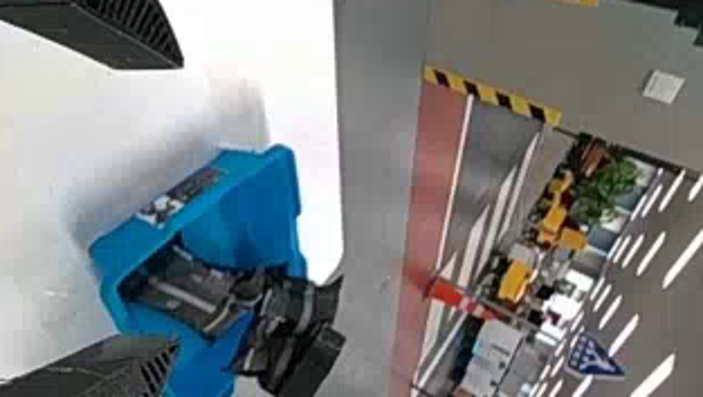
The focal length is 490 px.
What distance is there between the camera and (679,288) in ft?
19.186

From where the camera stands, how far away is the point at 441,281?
500.0 centimetres

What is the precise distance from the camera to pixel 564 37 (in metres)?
2.200

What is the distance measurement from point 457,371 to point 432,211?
5408 millimetres

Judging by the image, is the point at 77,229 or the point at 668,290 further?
the point at 668,290

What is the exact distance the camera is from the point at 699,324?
15.962 feet

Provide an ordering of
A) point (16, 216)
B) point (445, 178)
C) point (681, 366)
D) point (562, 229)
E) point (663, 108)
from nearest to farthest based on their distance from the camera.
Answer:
point (16, 216) → point (663, 108) → point (445, 178) → point (681, 366) → point (562, 229)

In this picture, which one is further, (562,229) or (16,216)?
(562,229)

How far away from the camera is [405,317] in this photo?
4.805 m

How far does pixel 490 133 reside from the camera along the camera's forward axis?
15.024 ft

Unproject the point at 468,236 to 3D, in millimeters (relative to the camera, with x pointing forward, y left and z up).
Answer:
(5641, -1358, -446)

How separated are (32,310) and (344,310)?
119.04 inches

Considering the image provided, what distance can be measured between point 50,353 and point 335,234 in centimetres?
49.9

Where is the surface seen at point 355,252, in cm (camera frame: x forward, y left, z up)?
(309.7, -2.9, -34.4)

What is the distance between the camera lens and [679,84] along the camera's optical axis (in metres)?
2.039

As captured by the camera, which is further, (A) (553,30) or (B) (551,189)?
(B) (551,189)

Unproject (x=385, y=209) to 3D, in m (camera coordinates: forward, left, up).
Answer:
(3.217, -0.223, -0.075)

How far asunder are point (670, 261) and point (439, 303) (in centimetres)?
350.3

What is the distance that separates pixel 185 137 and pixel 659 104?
2.277 m

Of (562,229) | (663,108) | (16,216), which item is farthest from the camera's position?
(562,229)

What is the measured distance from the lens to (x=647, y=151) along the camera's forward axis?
2.285 metres

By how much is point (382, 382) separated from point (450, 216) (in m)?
1.948

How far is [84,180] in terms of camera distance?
0.414 meters
